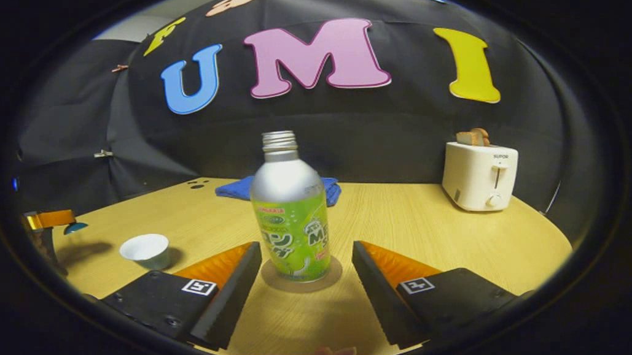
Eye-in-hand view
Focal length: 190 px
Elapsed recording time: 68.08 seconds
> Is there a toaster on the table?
Yes, there is.
> What's the bottle at (290, 212)'s width?
Around 6.1 centimetres.
> Tell me the distance from the viewpoint to the object at (273, 279).
Around 18.6 centimetres.
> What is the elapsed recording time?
The elapsed recording time is 68.08 seconds.
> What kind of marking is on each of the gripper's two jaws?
Each jaw has a small black-and-white square marker on it.
> Where along the depth axis is the bottle at (290, 212), counting from the camera?
Around 14.1 centimetres.
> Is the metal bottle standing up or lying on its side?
Standing upright
